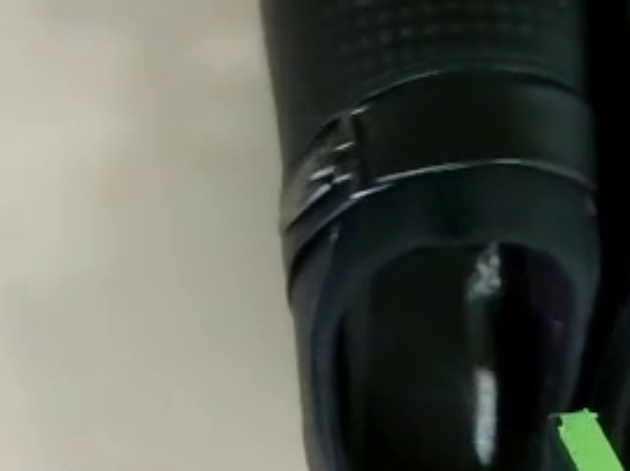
What's the depth of the shoes located at (523,127) in this frame?

18.4cm

Quick sanity check: the surface at (64,12) more than 50cm out from the camera? (yes/no)

no

In terms of distance from the camera, by what margin does the surface at (3,117) exceed the surface at (610,388)?

5.7cm

At what distance from the camera does the surface at (435,99) appear?

19.0cm

Check if the surface at (379,304) is closer to camera than the surface at (278,364). (yes/no)

yes

Depth reading at the surface at (491,185)?

17.9cm

In the actual world, the shoes located at (523,127) is how far from the surface at (64,12)?

15.3cm

